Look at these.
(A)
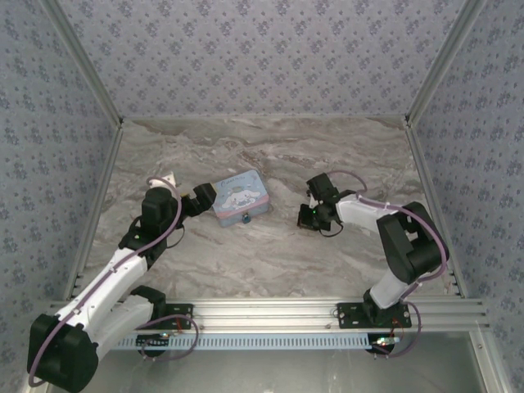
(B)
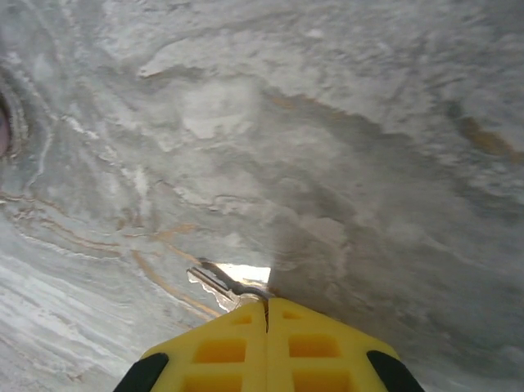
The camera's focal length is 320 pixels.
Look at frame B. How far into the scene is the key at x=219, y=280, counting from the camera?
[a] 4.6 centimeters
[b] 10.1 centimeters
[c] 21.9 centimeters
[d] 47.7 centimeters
[b] 10.1 centimeters
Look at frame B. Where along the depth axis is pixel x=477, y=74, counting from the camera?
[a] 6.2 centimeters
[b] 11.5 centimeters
[a] 6.2 centimeters
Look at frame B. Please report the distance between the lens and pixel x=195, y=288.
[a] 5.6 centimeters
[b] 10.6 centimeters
[b] 10.6 centimeters
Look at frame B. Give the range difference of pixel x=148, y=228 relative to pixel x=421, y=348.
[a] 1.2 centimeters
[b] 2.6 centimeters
[b] 2.6 centimeters
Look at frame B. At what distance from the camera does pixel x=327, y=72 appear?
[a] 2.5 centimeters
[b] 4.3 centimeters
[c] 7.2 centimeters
[c] 7.2 centimeters
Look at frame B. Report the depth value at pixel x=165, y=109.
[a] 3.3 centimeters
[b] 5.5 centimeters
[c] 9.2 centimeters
[c] 9.2 centimeters
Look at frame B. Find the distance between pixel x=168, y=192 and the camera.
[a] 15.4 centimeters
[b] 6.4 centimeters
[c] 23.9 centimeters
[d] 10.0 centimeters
[d] 10.0 centimeters
